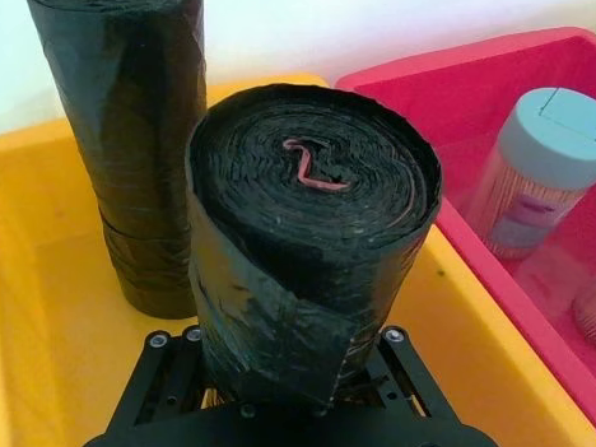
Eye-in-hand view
Q: The surface at (x=460, y=52) from the surface at (x=252, y=255), distance in millimetres? A rough figure will do.
A: 250 mm
Q: Which of the surface at (x=460, y=52) and the surface at (x=554, y=24) is at the greater distance from the camera?
A: the surface at (x=554, y=24)
Q: depth of the surface at (x=465, y=185)
Answer in millimetres. A rough figure will do.
A: 320 mm
Q: Give me the depth of the surface at (x=553, y=98). Answer in millimetres. A rough figure will do.
A: 247 mm
Q: Determine whether the surface at (x=355, y=78) is located at a distance greater than 160 mm from the camera. Write 1 for yes and 0 for no.
A: 1
